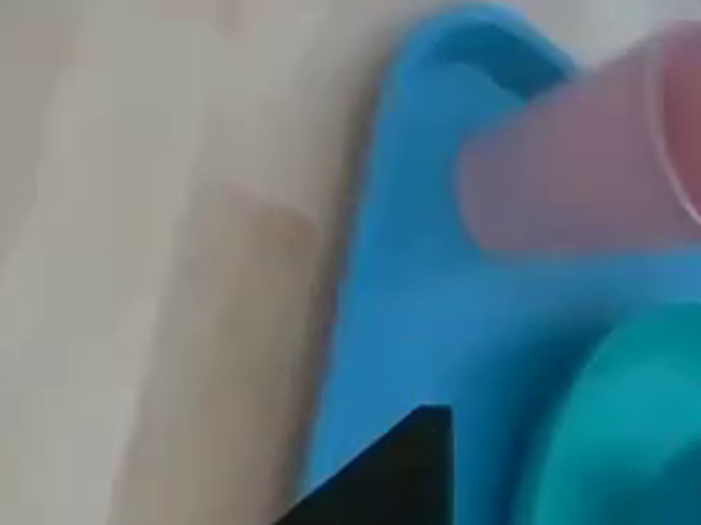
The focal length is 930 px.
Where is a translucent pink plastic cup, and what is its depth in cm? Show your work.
Location: (621, 147)
Endpoints: (608, 62), (618, 251)
Apparent span = √((618 − 608)² + (251 − 62)²) = 189 px
Actual span ≈ 6.8 cm
Depth = focal length × actual span / apparent span = 930 × 6.8 / 189 = 33.5 cm
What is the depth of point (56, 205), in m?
0.26
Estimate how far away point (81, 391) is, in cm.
25.3
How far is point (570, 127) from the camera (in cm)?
33.7
